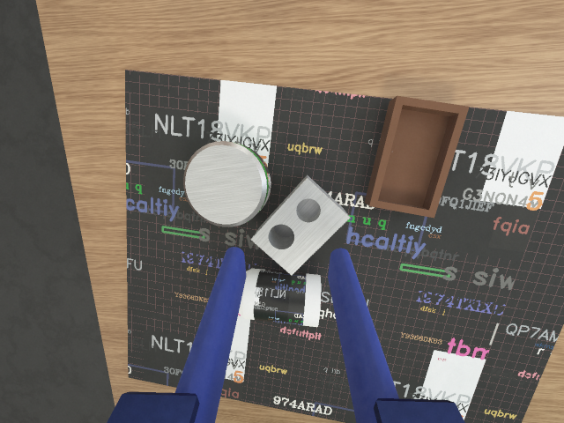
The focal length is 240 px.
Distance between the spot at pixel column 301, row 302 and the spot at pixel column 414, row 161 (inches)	7.0
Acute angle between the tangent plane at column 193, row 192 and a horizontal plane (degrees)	0
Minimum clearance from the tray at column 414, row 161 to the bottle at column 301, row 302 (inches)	3.5
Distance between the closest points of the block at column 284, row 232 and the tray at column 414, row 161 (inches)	0.9
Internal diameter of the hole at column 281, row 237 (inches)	1.0
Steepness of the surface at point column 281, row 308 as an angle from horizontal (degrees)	4
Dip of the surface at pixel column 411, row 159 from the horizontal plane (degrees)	0
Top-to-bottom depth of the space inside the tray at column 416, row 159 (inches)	0.6
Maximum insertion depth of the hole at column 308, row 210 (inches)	0.7
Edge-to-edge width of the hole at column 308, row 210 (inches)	0.9
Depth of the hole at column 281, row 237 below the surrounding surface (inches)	1.5
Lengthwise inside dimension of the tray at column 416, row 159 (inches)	3.5
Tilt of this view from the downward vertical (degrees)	13
